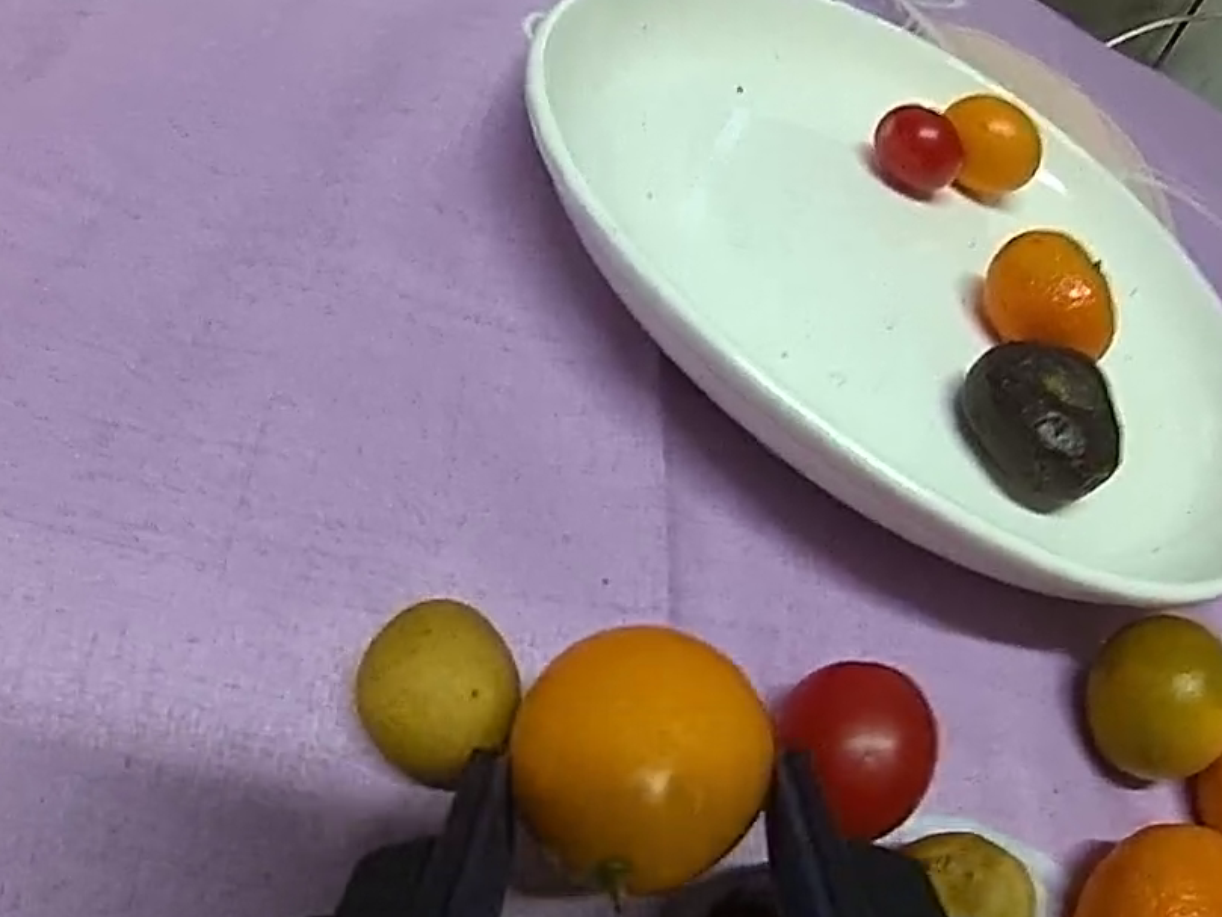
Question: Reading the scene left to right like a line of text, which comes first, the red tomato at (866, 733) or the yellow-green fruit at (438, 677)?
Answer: The yellow-green fruit.

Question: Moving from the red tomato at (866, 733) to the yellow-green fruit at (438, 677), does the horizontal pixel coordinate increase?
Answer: No.

